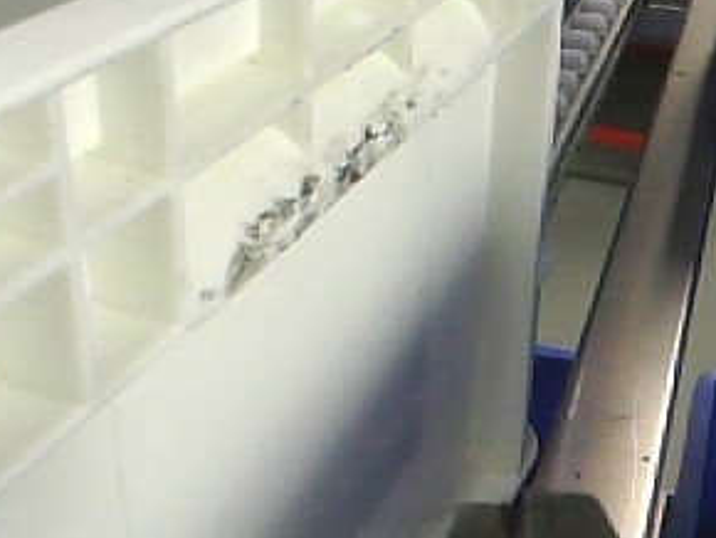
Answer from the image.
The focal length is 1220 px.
### Could you estimate how far the point at <220, 248> is from the camera?
A. 132 millimetres B. 198 millimetres
B. 198 millimetres

### In this picture, how far from the camera is the steel channel at <633, 326>?
A. 1019 millimetres B. 4760 millimetres C. 2203 millimetres D. 472 millimetres
D. 472 millimetres

### Compared with the point at <119, 376>, is the point at <583, 423> farther from the camera?
A. No B. Yes
B. Yes

### Estimate how far the point at <583, 423> lies from the steel channel at <633, 326> in the physical scene.
A. 73 millimetres B. 30 millimetres C. 19 millimetres D. 47 millimetres
A. 73 millimetres

### Which is nearest the camera out of the point at <462, 418> and the point at <30, 60>?
A. the point at <462, 418> B. the point at <30, 60>
B. the point at <30, 60>

### distance camera the point at <539, 109>
A. 720 millimetres B. 335 millimetres C. 156 millimetres
B. 335 millimetres

